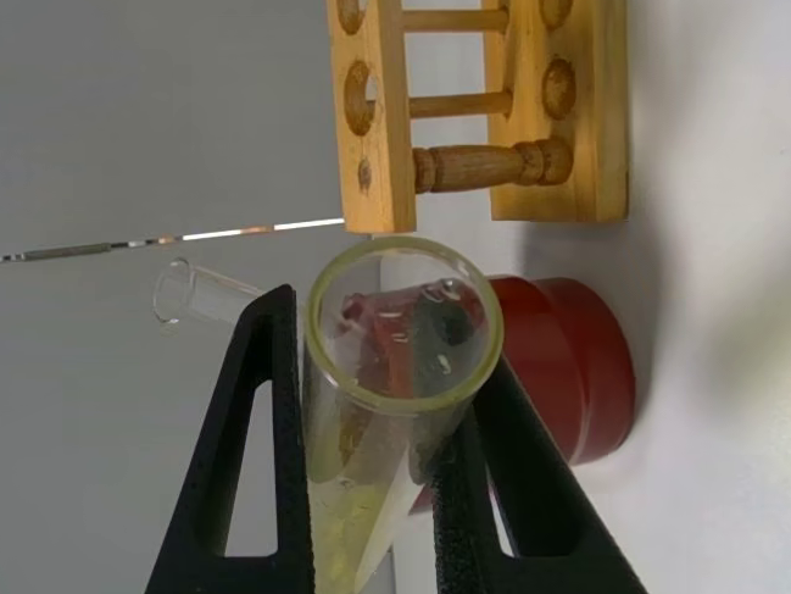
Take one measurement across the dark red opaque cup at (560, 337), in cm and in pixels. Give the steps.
Real span: about 6.5 cm
Edges: (527, 280), (621, 443)
Apparent span = sqrt((621 - 527)^2 + (443 - 280)^2) = 188 px
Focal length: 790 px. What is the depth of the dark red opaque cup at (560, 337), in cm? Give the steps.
Depth = focal length * real span / apparent span = 790 * 6.5 / 188 = 27.3 cm
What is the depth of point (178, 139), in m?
0.43
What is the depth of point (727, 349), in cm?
23.2
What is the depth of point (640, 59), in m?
0.25
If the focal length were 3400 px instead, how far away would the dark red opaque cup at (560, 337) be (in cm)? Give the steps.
Depth = focal length * real span / apparent span = 3400 * 6.5 / 188 = 117.6 cm
